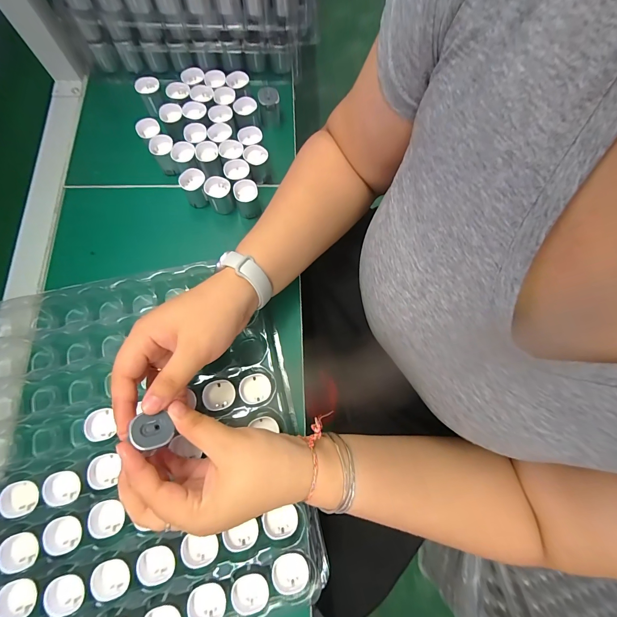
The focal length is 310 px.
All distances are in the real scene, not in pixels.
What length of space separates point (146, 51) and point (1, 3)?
151 mm

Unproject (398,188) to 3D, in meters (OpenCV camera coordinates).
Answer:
(0.069, -0.093, 0.238)

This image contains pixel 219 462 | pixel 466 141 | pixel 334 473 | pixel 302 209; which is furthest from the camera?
pixel 302 209

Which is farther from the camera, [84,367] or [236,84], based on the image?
[236,84]

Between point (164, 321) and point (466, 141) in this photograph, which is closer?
point (466, 141)

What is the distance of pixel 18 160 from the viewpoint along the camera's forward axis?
1074mm

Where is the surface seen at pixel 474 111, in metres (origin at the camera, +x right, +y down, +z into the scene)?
(0.090, -0.107, 0.167)

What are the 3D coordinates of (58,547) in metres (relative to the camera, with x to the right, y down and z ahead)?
(-0.212, 0.204, 0.262)

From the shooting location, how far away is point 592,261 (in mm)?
161

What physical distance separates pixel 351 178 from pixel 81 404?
37.2 centimetres

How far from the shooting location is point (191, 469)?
0.259 m

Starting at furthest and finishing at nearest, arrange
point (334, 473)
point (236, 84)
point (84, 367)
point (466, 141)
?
point (236, 84)
point (84, 367)
point (334, 473)
point (466, 141)

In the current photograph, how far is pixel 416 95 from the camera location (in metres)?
0.211

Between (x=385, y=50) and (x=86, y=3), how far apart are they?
40.6cm

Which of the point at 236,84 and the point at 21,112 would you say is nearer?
the point at 236,84

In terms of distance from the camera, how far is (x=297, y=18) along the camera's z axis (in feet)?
1.311

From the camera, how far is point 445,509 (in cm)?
25.1

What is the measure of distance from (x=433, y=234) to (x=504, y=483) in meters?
0.209

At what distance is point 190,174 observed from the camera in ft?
1.223

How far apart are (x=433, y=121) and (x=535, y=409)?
7.64 inches

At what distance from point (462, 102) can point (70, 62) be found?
0.531m

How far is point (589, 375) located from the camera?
0.555 feet

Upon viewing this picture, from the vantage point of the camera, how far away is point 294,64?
45.0 cm
